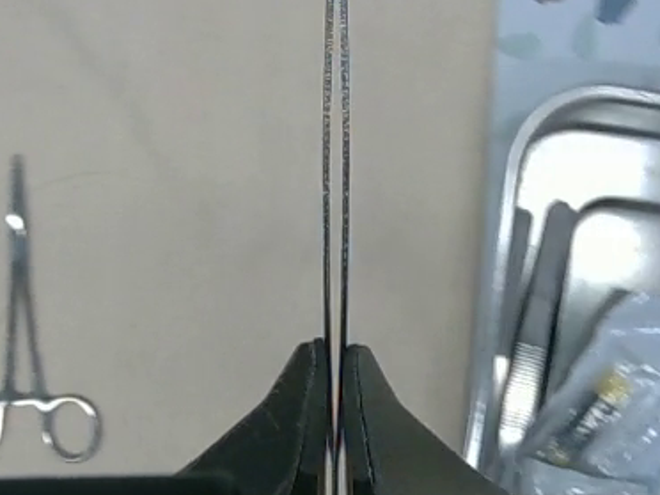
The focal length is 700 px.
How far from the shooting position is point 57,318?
11.25 inches

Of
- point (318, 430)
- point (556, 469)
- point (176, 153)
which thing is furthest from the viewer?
point (176, 153)

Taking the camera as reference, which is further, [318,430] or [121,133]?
[121,133]

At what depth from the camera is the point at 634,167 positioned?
0.875 ft

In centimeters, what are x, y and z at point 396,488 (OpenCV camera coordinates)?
(0.7, 2.6, 7.3)

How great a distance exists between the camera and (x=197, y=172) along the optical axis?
279 millimetres

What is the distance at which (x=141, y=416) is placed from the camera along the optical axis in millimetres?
284

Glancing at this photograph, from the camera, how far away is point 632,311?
25.3cm

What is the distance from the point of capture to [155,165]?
0.920 feet

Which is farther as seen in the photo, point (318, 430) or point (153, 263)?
point (153, 263)

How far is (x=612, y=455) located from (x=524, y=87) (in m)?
0.143

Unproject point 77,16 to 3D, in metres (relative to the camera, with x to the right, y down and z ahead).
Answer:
(-0.100, -0.091, 0.281)

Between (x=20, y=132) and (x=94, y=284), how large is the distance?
6.8 cm

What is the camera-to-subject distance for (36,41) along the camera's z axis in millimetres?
282

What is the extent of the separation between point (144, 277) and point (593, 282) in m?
0.178

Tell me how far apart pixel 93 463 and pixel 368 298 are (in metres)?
0.133

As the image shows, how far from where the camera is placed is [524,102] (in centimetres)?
27.0

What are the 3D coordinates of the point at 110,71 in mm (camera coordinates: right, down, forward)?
(-87, -69, 280)

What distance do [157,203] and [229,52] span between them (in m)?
0.066

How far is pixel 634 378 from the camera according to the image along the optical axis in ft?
0.824

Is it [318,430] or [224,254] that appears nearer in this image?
[318,430]

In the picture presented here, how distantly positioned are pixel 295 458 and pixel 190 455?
21.5 cm

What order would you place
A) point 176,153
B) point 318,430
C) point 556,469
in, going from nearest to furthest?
point 318,430, point 556,469, point 176,153
